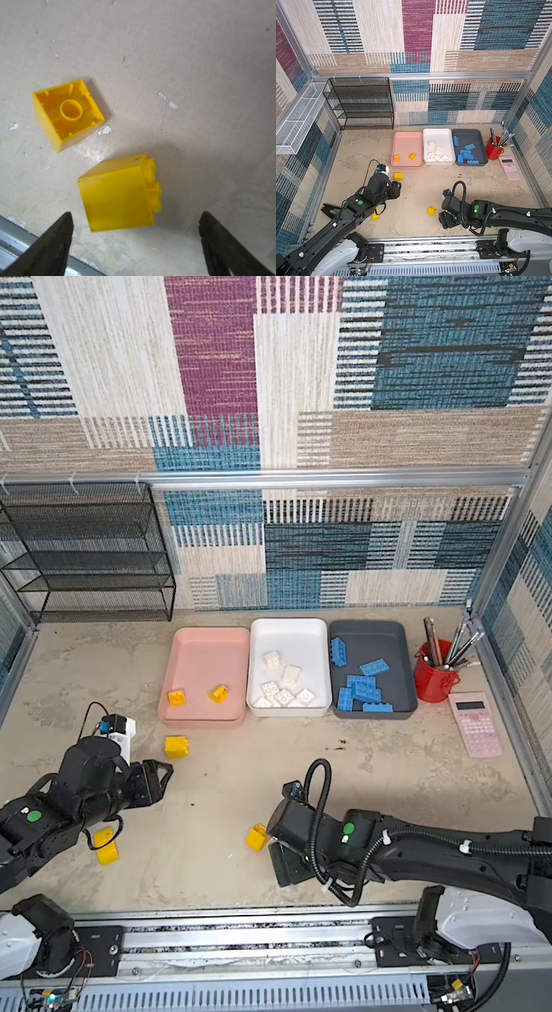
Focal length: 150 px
Operator: Determine whether the studded brick at pixel column 118, row 193 or the spot at pixel column 121, row 233 is closer to the camera.
Robot: studded brick at pixel column 118, row 193
Operator: Determine whether the spot at pixel column 77, row 69 or the spot at pixel column 115, row 182 is closer to the camera.
Robot: spot at pixel column 115, row 182
Operator: What is the distance between the camera and the spot at pixel column 183, row 97 (mm)?
Robot: 102
Operator: Tell me the distance from the camera to the hollow brick at pixel column 69, row 114. (in mm)
Robot: 99
Operator: In this image, is the spot at pixel column 251, row 181 over 200mm away from the camera? Answer yes or no.
Robot: No
